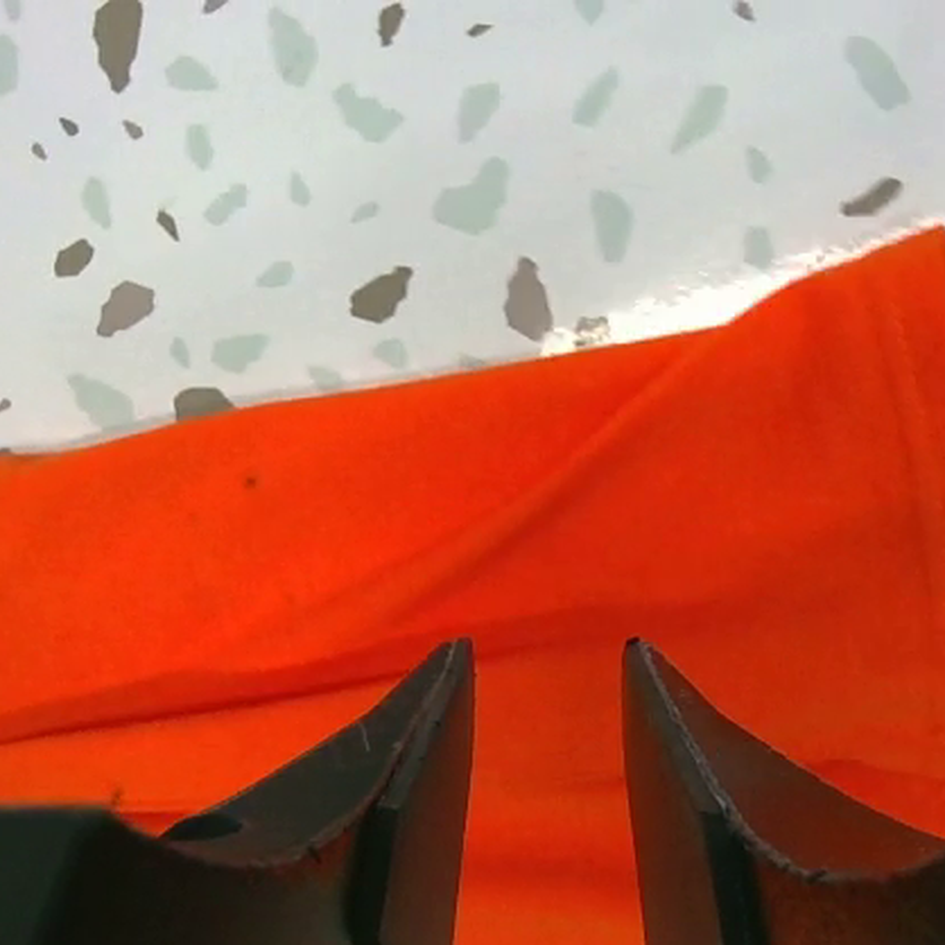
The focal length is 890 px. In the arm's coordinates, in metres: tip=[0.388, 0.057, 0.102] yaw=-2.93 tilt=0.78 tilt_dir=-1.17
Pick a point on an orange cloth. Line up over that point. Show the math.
Orange cloth: pixel (136, 620)
Where the gripper would land: (610, 587)
Error right in the picture ≈ -0.139 m
Error up in the picture ≈ -0.013 m
Picture right, in the arm's axes = (cos(yaw), sin(yaw)) = (cos(-2.93), sin(-2.93)) = (-0.978, -0.210)
Picture up, in the arm's axes = (-sin(yaw), cos(yaw)) = (0.210, -0.978)
Move = error right * picture right + error up * picture up = -0.139 * (-0.978, -0.210) + (-0.013) * (0.210, -0.978) = (0.133, 0.042) m
Goal = tip + move = (0.388, 0.057) + (0.133, 0.042) = (0.521, 0.099) m
Distance to move = sqrt(0.133^2 + 0.042^2) = 0.139 m
Already lined up (within 0.02 m)? 0.139 >= 0.02, so no
